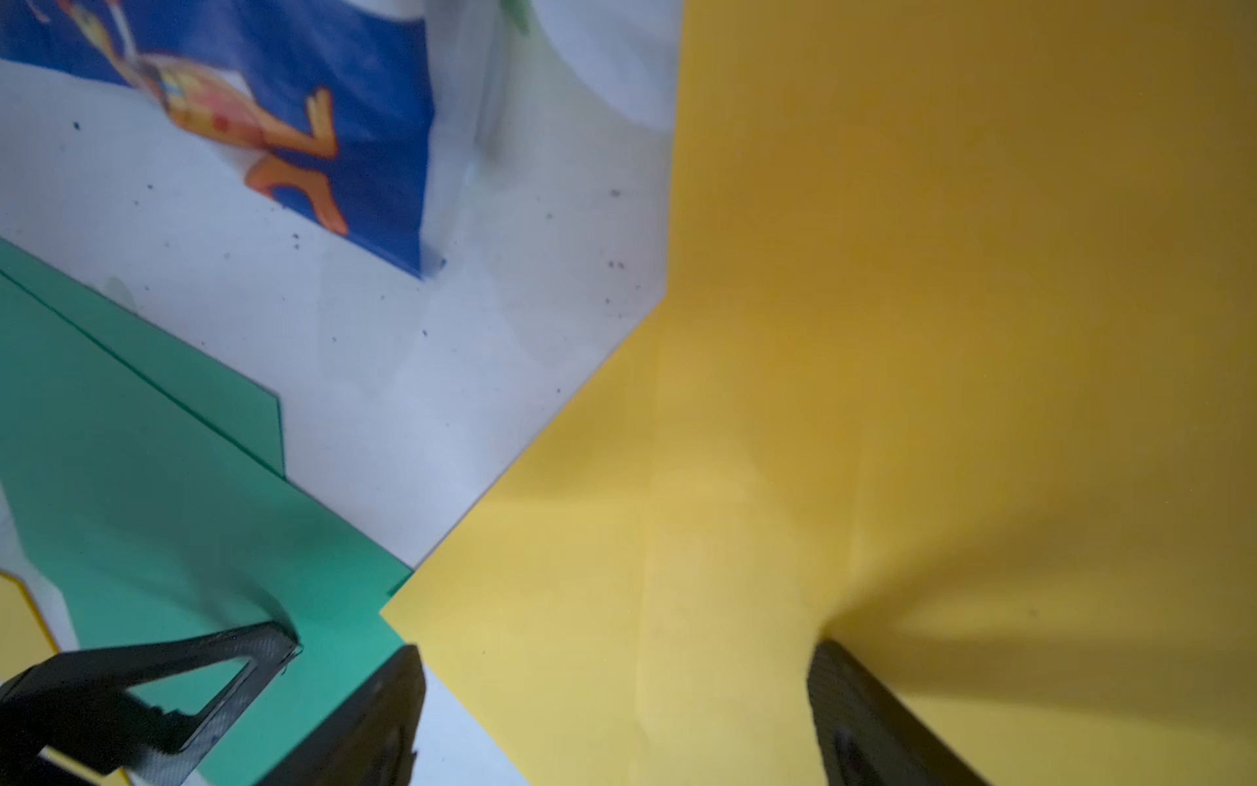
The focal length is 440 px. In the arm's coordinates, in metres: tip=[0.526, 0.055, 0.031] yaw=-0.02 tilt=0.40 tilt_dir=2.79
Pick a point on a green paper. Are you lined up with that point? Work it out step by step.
Green paper: pixel (203, 386)
Going straight down, the gripper lands at: (655, 583)
Error right in the picture ≈ -0.175 m
Error up in the picture ≈ 0.033 m
Picture right, in the arm's axes = (cos(yaw), sin(yaw)) = (cos(-0.02), sin(-0.02)) = (1.000, -0.020)
Picture up, in the arm's axes = (-sin(yaw), cos(yaw)) = (0.020, 1.000)
Move = error right × picture right + error up × picture up = -0.175 × (1.000, -0.020) + 0.033 × (0.020, 1.000) = (-0.174, 0.037) m
New position = tip + move = (0.526, 0.055) + (-0.174, 0.037) = (0.352, 0.092) m
Distance to move = √((-0.174)² + 0.037²) = 0.178 m
Lined up (within 0.02 m)? 0.178 ≥ 0.02, so no
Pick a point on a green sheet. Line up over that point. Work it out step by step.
Green sheet: pixel (177, 542)
Going straight down, the gripper lands at: (655, 583)
Error right in the picture ≈ -0.233 m
Error up in the picture ≈ -0.046 m (as if seen from straight overhead; perspective puts the point's pixel above the landing spot)
Picture right, in the arm's axes = (cos(yaw), sin(yaw)) = (cos(-0.02), sin(-0.02)) = (1.000, -0.020)
Picture up, in the arm's axes = (-sin(yaw), cos(yaw)) = (0.020, 1.000)
Move = error right × picture right + error up × picture up = -0.233 × (1.000, -0.020) + (-0.046) × (0.020, 1.000) = (-0.234, -0.041) m
New position = tip + move = (0.526, 0.055) + (-0.234, -0.041) = (0.292, 0.014) m
Distance to move = √((-0.234)² + (-0.041)²) = 0.238 m
Lined up before moving (within 0.02 m)? 0.238 ≥ 0.02, so no
